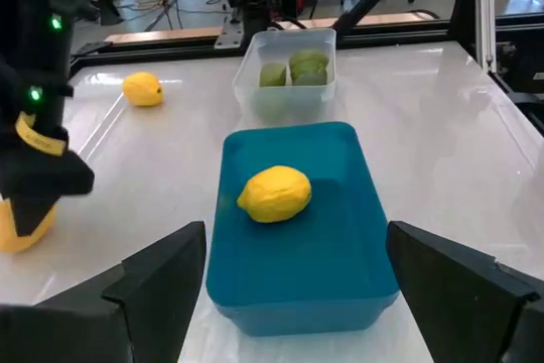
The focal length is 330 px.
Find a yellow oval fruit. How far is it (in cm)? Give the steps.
Pixel: (274, 198)
Edges: (252, 218), (298, 171)
Size in the image = √((298 - 252)² + (218 - 171)²) = 66 px
True size ≈ 6.1 cm
Distance from the camera = focal length · true size / size in the image = 330 · 6.1 / 66 = 30.5 cm
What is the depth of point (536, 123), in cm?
41.0
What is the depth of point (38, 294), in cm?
29.4
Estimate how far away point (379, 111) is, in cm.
45.5
